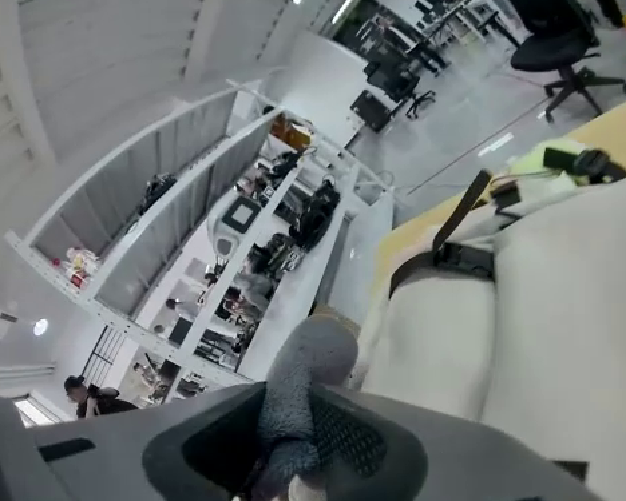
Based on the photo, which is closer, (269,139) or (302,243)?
(302,243)

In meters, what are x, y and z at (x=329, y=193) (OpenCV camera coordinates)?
(0.152, -0.515, 1.827)

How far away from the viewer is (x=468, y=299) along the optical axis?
0.141m

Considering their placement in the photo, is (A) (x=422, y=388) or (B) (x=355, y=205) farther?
(B) (x=355, y=205)

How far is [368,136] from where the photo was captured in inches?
179.14

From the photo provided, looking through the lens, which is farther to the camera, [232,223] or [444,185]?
[444,185]

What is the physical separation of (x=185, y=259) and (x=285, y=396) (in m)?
6.852

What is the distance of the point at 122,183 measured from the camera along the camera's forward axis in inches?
35.26

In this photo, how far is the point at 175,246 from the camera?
1.226 meters

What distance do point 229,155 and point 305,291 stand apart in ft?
3.216

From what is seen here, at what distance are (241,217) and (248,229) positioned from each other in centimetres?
8.1

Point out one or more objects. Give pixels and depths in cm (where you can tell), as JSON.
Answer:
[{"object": "pale backpack", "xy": [585, 301]}, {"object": "cloth", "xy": [297, 388], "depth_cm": 9.2}]

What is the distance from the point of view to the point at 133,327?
1.646 feet

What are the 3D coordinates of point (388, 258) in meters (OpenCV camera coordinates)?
(0.166, 0.015, 0.440)

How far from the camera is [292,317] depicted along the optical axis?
36.48 inches

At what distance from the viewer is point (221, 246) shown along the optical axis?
1031 mm

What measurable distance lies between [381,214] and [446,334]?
1.868 metres

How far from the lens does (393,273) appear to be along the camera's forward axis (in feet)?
0.737
